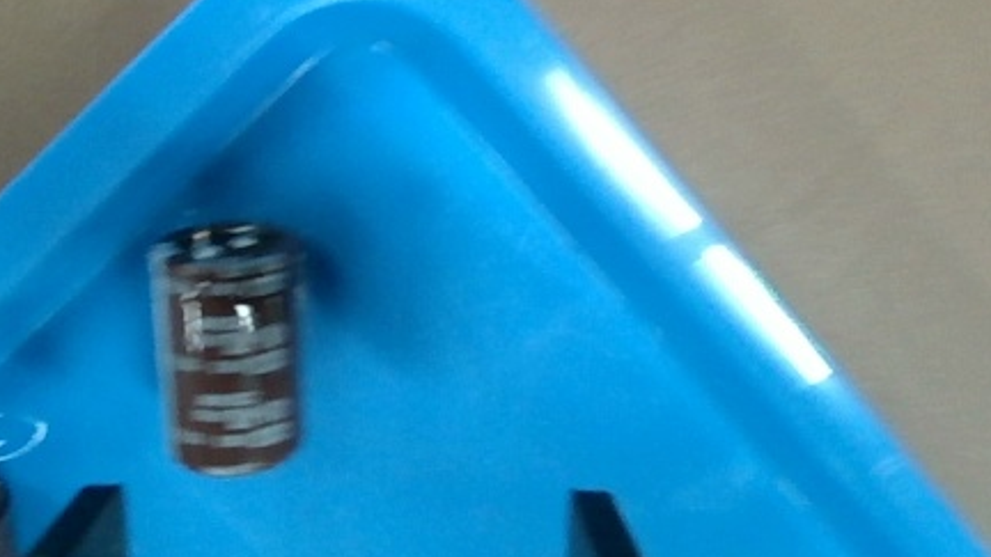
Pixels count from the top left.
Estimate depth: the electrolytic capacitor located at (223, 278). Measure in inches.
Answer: Estimated at 6.4in.
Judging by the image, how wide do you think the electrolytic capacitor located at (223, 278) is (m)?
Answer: It's about 0.026m across.
